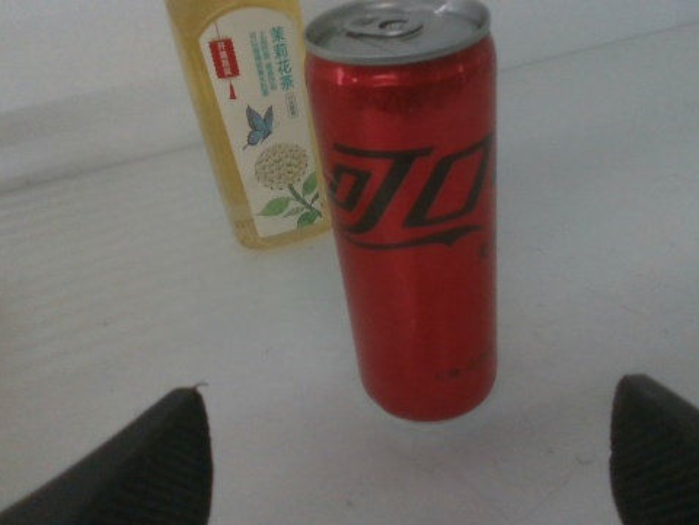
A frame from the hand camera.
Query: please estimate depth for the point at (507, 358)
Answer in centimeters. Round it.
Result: Maybe 28 centimeters.
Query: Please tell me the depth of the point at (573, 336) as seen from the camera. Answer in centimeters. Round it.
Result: About 28 centimeters from the camera.
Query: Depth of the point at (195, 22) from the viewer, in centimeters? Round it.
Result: I'd say 30 centimeters.
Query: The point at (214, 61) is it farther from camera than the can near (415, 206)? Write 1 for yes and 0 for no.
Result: 1
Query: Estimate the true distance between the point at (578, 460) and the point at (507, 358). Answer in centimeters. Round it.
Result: Estimated: 6 centimeters.
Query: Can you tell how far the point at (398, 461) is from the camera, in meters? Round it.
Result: Close to 0.24 meters.
